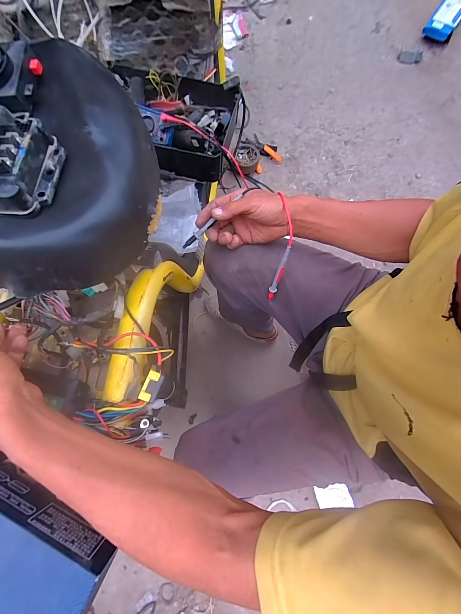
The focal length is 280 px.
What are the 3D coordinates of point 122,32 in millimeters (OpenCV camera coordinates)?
(-250, -622, 652)

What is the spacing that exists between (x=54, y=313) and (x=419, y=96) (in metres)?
1.506

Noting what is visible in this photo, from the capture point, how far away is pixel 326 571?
0.606 feet

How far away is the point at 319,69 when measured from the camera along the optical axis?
3.985 feet

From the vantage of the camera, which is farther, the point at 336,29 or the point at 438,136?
the point at 336,29

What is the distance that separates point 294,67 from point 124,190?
1315mm

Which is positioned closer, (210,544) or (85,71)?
(210,544)

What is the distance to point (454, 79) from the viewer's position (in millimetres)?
1200

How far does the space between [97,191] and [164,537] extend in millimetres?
324

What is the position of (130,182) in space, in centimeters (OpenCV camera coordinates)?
(-10.9, -13.2, 29.9)

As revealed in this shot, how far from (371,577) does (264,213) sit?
40.6 cm

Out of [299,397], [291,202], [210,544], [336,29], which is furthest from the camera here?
[336,29]

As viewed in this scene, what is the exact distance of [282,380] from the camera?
90.8cm

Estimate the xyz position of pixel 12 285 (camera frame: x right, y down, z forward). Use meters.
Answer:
(-0.224, -0.021, 0.272)

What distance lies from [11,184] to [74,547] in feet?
1.102

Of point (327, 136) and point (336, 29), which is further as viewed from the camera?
point (336, 29)

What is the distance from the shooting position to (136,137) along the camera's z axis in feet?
1.079

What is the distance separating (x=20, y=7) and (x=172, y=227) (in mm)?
1189

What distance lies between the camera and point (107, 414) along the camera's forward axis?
1.084 ft

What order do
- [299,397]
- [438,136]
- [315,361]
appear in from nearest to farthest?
[299,397]
[315,361]
[438,136]

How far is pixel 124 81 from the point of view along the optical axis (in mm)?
685

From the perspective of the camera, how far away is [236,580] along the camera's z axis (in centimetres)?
21.8

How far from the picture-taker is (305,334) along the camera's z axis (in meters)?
0.601
